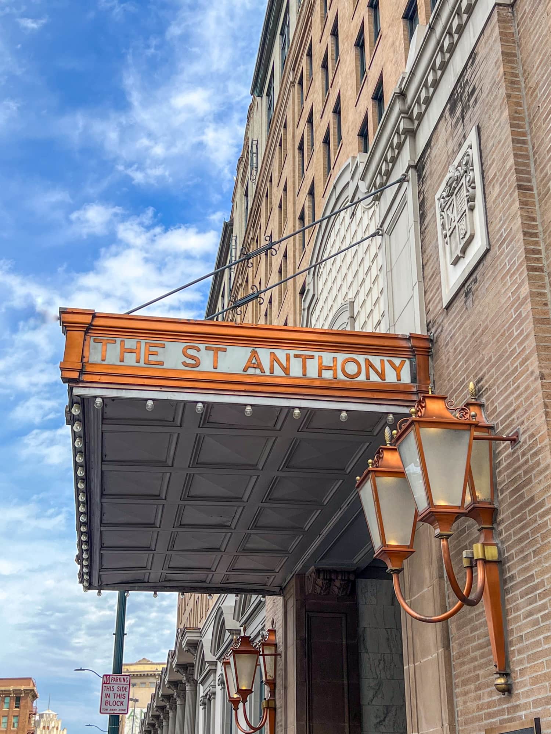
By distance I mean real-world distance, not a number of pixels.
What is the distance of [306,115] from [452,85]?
16.5 m

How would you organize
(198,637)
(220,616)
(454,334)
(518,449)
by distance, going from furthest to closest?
(198,637) → (220,616) → (454,334) → (518,449)

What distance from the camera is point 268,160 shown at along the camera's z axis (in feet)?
109

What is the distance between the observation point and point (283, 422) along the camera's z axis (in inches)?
403

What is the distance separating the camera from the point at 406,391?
975cm

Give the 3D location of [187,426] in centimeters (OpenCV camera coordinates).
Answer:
(-104, 71, 1038)

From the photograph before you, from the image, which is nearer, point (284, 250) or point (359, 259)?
point (359, 259)

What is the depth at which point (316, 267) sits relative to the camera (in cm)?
1848

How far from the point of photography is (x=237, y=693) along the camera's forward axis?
15.9 meters

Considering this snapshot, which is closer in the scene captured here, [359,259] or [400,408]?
[400,408]

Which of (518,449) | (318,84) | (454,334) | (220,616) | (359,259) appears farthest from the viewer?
(220,616)

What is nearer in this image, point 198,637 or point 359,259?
point 359,259

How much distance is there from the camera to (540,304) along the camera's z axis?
24.6 feet

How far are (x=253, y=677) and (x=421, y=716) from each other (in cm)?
722

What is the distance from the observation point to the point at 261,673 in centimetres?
1991

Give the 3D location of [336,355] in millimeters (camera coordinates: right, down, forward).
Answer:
(679, -133, 9727)

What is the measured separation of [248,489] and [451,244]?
5041mm

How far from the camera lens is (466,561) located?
7.67 metres

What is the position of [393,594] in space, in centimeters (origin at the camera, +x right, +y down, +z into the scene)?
(216, 418, 1597)

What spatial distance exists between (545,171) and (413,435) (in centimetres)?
274

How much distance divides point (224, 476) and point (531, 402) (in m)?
5.77

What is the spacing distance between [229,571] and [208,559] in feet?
2.83

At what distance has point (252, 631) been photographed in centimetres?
2270
